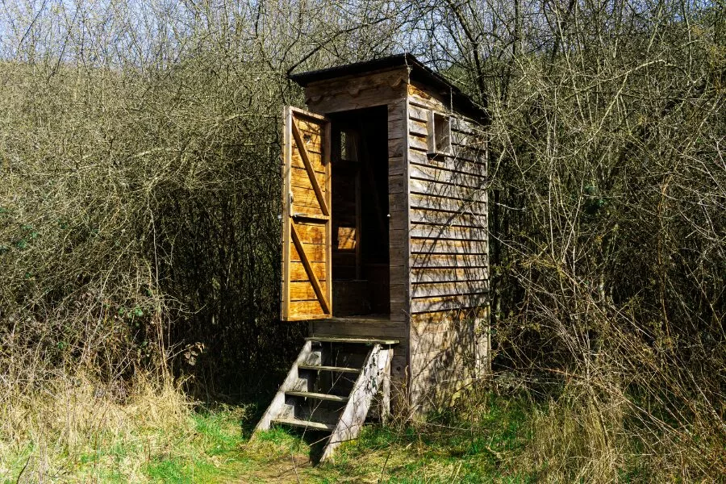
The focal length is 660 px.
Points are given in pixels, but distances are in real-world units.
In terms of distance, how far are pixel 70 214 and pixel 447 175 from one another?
4170 mm

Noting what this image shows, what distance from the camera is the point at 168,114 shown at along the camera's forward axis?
7.61 m

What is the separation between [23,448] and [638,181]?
20.7 ft

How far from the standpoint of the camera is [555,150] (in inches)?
246

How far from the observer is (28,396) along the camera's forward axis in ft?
20.8

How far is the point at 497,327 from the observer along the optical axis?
7215mm

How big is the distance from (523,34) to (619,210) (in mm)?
3070

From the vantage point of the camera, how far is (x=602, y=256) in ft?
23.0

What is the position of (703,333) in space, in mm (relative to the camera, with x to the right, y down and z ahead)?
(3611, 970, 7008)

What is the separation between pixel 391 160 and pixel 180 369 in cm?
378

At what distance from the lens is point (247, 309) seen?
9805 millimetres

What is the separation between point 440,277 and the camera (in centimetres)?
749

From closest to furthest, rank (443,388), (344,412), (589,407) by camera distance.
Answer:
(589,407) < (344,412) < (443,388)

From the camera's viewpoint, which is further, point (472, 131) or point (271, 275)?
point (271, 275)

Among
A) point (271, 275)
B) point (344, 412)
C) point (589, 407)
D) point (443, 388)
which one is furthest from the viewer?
point (271, 275)

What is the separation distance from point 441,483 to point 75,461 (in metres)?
2.89

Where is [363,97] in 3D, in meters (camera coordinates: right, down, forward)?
(0.00, -1.60, 7.30)

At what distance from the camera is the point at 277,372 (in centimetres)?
947

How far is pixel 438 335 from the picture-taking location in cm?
742

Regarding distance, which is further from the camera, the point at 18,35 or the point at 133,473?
the point at 18,35

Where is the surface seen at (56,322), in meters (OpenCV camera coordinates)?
(-3.12, 0.82, 6.74)

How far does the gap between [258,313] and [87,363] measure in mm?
3430

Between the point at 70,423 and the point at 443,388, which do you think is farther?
the point at 443,388
